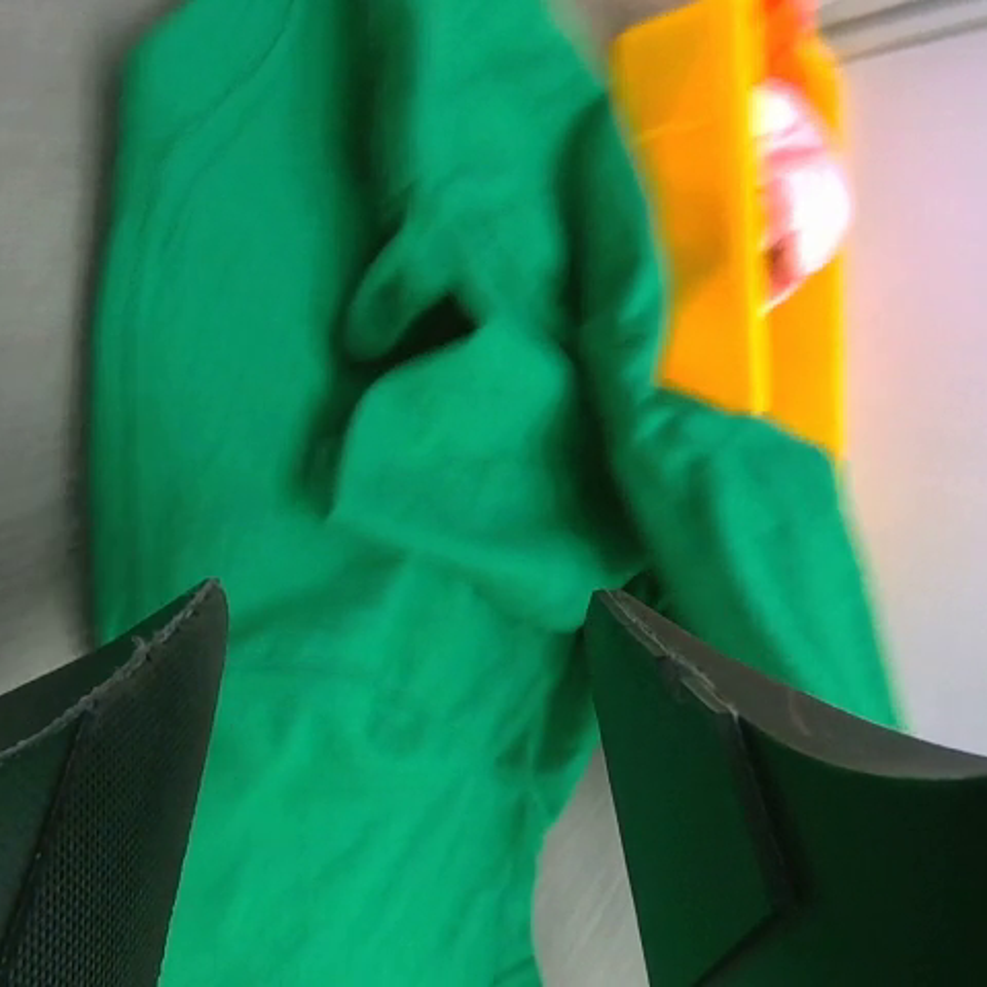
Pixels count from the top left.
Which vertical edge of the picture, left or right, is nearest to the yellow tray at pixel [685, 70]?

Right.

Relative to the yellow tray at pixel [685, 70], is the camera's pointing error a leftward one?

Yes.

